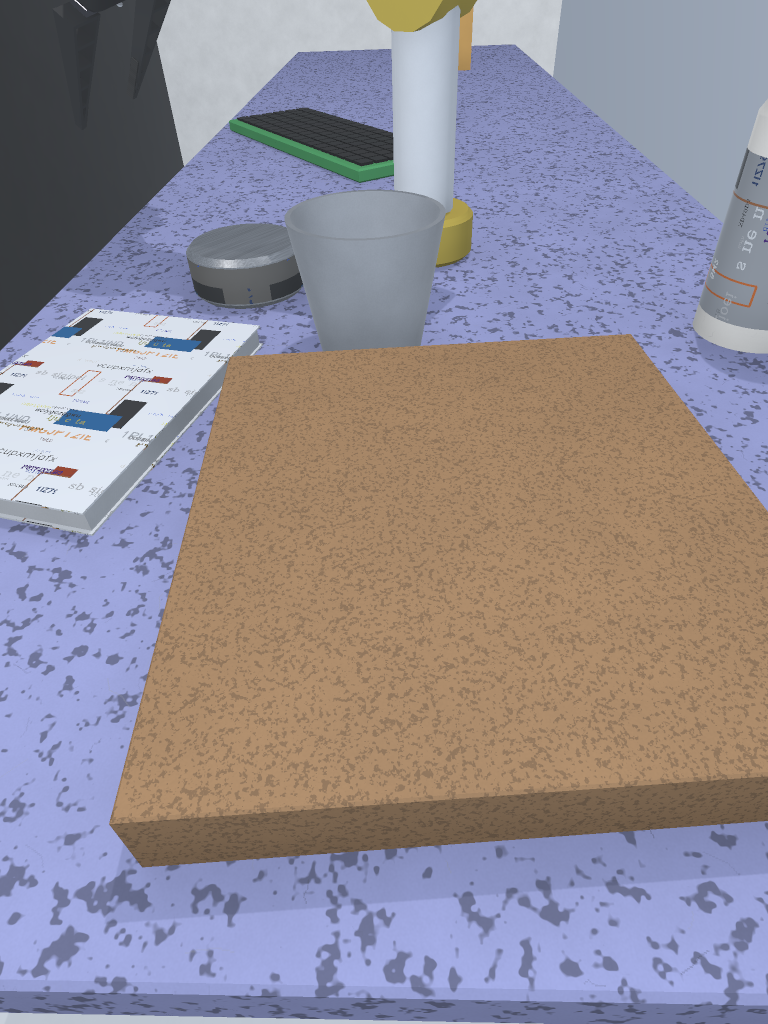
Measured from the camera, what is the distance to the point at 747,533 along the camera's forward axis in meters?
0.226

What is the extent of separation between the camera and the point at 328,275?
1.116ft

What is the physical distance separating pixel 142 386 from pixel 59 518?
100mm

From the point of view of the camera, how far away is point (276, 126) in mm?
849

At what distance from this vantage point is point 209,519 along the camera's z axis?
241 millimetres

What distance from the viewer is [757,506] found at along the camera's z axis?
236 millimetres

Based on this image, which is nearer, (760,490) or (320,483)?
(320,483)

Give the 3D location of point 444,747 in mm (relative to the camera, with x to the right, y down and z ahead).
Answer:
(16, 63, 169)

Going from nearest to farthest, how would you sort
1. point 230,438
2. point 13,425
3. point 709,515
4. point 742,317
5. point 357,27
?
point 709,515 < point 230,438 < point 13,425 < point 742,317 < point 357,27

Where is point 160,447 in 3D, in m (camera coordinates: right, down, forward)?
(-0.114, -0.033, 0.323)

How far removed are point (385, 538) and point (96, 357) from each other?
0.250m

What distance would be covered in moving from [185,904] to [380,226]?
14.38 inches

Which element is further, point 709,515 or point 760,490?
point 760,490

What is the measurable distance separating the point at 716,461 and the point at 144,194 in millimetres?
1643

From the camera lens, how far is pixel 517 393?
0.987 feet

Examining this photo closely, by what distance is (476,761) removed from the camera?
16.6 cm

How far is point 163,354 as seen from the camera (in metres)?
0.379

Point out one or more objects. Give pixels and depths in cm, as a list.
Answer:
- can (244, 266): 43.3 cm
- box (453, 611): 20.4 cm
